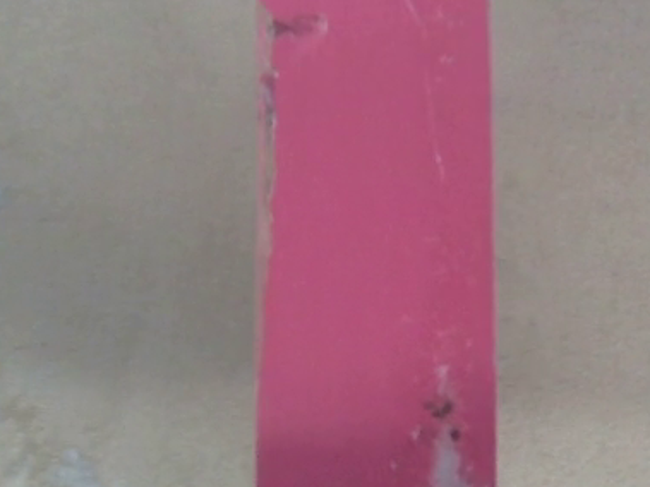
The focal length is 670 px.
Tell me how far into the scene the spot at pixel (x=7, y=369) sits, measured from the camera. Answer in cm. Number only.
19.0
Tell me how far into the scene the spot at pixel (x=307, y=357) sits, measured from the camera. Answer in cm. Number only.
6.8
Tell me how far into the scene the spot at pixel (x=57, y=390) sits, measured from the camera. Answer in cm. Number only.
18.7
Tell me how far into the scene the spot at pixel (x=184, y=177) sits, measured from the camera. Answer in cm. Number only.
19.2
